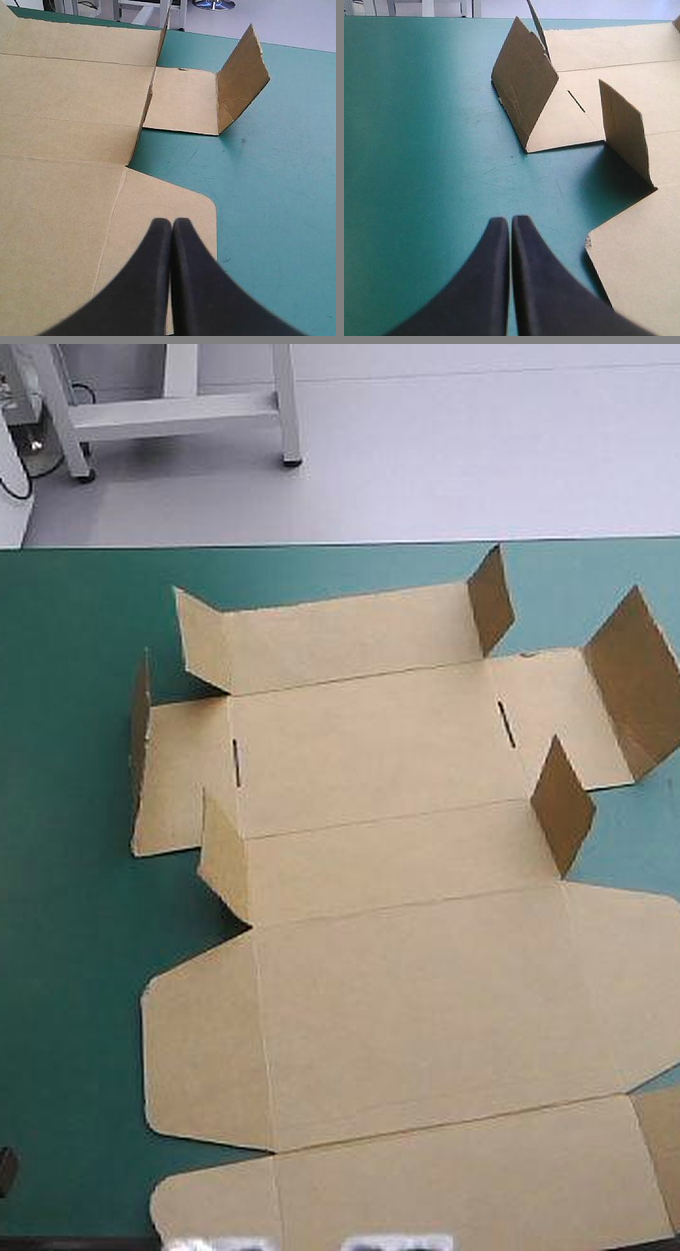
Looking at the image, is the brown box at (677,266) situated on the gripper's left or right? Right
What is the depth gap between the gripper fingertips and the brown box at (677,266), along the approach direction only? Around 13.9 centimeters
Homework: given the wrist camera view, must the robot's hand move up or down to point directly at the brown box at (677,266)? Down
